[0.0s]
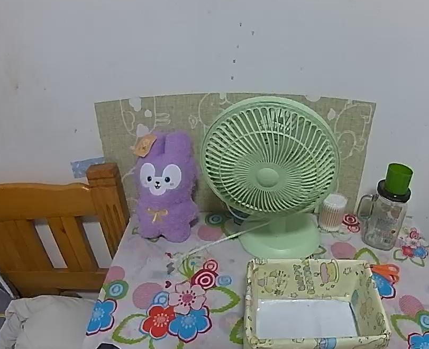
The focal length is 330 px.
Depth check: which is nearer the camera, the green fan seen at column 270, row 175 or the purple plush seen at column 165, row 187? The green fan.
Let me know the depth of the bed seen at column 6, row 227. 802 millimeters.
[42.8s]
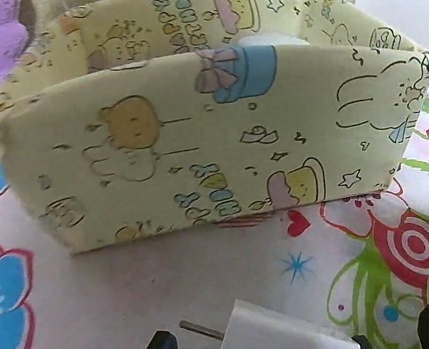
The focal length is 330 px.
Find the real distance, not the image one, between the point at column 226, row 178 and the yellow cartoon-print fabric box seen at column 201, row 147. 24 millimeters.
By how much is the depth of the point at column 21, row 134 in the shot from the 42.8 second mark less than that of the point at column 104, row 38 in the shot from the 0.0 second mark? 501 millimeters.
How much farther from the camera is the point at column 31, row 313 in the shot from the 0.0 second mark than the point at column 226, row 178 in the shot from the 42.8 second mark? 465 millimeters.
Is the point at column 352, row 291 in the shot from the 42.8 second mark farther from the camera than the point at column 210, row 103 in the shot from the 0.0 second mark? No.
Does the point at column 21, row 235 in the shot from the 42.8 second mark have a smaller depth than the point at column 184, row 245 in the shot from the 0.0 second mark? Yes.
